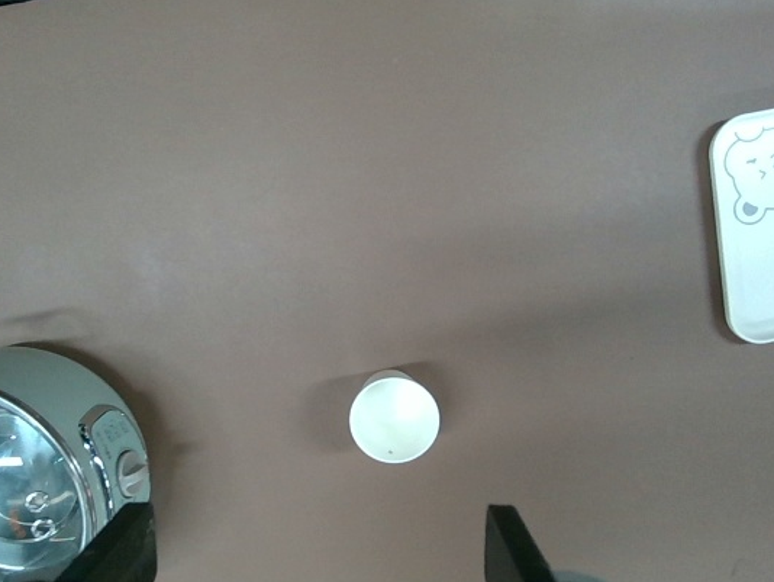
What's the minimum gripper opening that fits around the cup? No need to be exact.
3 inches

Tell me the distance between the camera and the cup. No need to be exact.
19 inches

